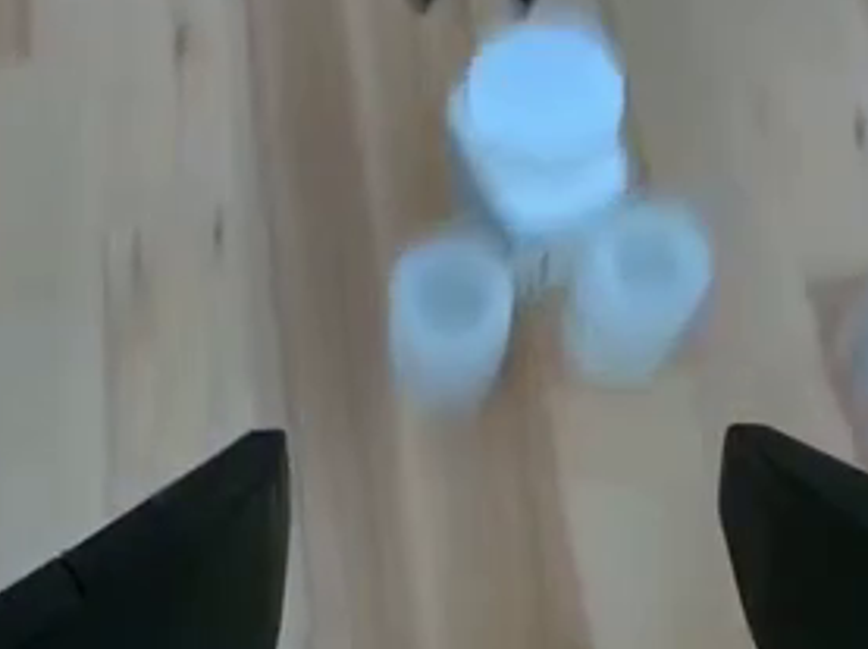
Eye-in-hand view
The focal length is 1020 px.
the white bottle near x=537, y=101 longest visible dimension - 6.1 cm
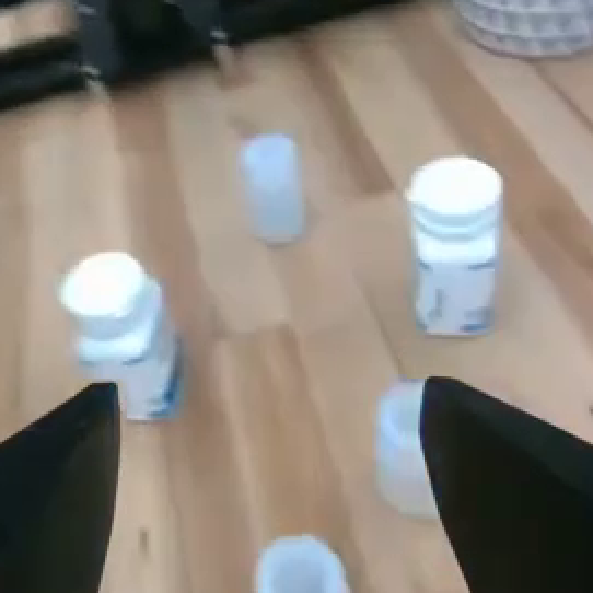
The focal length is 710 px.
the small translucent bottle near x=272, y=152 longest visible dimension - 6.6 cm
